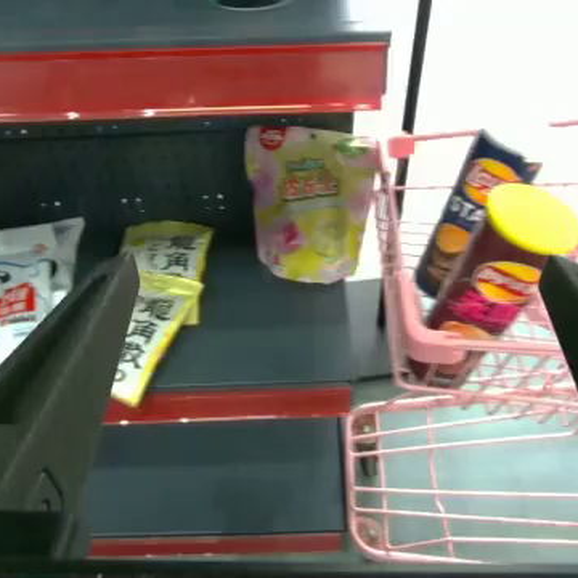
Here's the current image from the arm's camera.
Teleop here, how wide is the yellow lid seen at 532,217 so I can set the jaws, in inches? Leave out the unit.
2.7
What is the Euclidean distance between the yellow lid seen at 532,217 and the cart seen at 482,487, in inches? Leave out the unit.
33.2
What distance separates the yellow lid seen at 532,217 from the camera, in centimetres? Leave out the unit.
37.4
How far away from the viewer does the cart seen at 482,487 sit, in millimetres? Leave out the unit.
1058
